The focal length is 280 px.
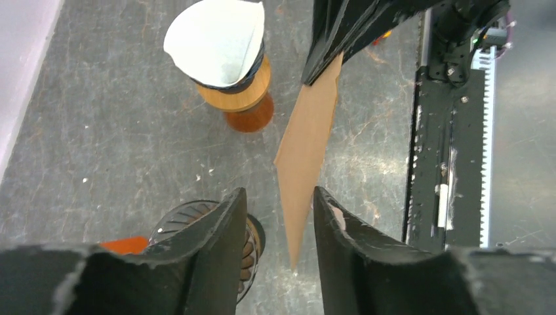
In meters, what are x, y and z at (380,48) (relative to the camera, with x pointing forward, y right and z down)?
(0.522, 0.182, -0.204)

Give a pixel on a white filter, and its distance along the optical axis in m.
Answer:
(219, 42), 0.324 m

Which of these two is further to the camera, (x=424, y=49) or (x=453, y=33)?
(x=424, y=49)

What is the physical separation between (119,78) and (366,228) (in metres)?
0.579

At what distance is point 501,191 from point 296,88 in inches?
15.20

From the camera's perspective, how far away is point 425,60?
0.511m

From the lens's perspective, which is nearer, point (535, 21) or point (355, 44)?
point (355, 44)

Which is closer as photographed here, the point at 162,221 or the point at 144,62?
the point at 162,221

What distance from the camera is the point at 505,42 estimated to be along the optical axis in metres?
0.510

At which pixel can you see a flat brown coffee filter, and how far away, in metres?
(308, 151), 0.205 metres

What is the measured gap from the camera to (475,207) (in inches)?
18.06

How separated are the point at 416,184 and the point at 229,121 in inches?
13.14

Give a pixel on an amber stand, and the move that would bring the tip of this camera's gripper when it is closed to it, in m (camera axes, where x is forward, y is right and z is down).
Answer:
[241,102], offset (0.212, -0.050, -0.090)

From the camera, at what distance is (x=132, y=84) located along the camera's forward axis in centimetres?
52.7

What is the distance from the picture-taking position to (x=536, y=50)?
0.509 meters

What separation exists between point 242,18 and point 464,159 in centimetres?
41.7

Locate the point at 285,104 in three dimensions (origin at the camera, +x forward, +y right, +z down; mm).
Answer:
(509, 5, -97)

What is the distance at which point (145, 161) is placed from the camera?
19.61 inches

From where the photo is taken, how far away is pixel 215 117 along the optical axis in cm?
50.9

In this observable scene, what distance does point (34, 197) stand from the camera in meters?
0.493
